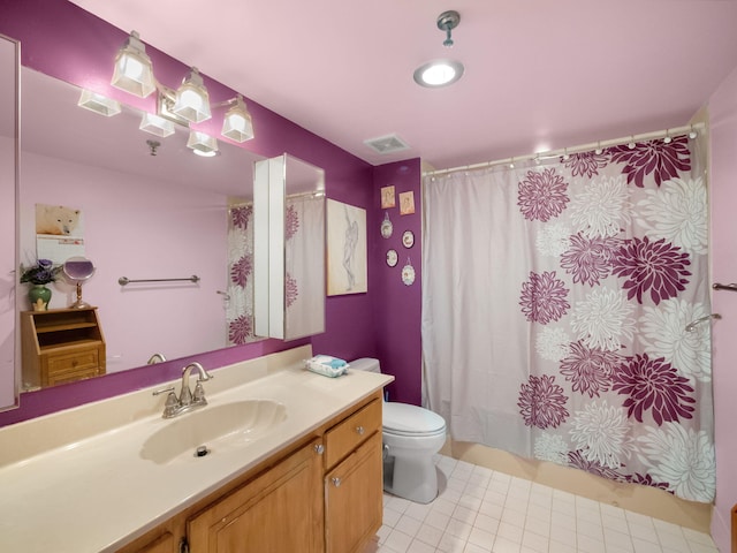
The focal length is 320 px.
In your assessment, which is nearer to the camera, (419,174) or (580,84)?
(580,84)

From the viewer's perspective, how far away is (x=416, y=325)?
2.44 meters

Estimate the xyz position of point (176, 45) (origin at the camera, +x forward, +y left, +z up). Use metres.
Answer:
(1.21, 0.73, 0.88)

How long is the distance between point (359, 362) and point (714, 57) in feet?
7.55

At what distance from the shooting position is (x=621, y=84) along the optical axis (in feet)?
4.71

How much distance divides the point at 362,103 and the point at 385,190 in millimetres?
938

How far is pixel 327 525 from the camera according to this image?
4.01ft

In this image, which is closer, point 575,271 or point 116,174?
point 116,174

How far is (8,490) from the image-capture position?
787 mm

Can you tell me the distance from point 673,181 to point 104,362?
277 centimetres

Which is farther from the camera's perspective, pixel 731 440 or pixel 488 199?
pixel 488 199

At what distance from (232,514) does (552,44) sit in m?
1.89

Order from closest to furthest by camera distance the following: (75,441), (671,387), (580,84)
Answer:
(75,441) → (580,84) → (671,387)

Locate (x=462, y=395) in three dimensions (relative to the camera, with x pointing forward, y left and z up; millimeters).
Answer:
(2291, -678, -861)

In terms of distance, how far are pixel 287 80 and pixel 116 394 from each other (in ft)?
4.69

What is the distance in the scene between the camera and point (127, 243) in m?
1.15

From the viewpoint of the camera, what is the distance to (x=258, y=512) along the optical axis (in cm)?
96

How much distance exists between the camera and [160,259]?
4.11ft

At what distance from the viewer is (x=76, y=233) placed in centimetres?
103

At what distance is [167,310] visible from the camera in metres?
1.27

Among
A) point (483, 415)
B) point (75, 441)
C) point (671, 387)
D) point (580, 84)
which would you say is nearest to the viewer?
point (75, 441)

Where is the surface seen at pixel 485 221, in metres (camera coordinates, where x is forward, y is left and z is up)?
(2.22, -0.82, 0.38)

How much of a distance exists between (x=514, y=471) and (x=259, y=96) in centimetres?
275
